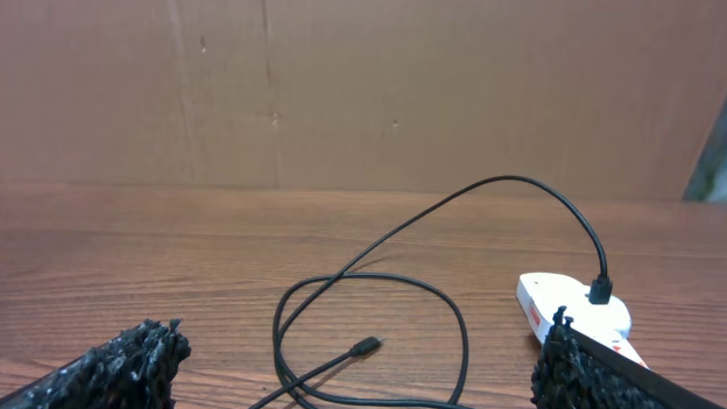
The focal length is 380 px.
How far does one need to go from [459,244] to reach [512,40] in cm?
29.6

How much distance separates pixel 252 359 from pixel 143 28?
20.23 inches

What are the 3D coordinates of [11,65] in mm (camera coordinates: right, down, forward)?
(-556, -219, 589)

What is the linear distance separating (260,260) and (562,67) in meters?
0.49

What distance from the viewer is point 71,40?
567mm

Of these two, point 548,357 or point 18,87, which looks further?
point 18,87

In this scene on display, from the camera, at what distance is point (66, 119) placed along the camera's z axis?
0.62 m

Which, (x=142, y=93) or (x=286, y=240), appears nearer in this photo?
(x=286, y=240)

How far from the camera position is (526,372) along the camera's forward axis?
0.31 meters

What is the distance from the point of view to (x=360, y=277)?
42.1 centimetres

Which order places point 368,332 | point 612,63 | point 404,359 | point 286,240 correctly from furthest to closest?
point 612,63
point 286,240
point 368,332
point 404,359

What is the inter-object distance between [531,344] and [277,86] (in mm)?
481

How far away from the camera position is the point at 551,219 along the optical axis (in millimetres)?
550

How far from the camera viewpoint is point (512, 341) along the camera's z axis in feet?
1.11

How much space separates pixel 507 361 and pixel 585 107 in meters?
0.42

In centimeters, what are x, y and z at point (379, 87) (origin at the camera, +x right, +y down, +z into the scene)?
(2.4, -17.5, 56.8)

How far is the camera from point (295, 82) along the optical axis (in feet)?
1.88

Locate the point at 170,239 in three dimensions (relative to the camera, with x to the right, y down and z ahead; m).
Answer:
(-0.253, 0.046, 0.492)

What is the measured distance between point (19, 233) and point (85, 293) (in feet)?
0.69

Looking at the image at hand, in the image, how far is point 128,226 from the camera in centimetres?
52.4

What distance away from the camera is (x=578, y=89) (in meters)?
0.55

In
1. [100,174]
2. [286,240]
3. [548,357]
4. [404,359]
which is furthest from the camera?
[100,174]
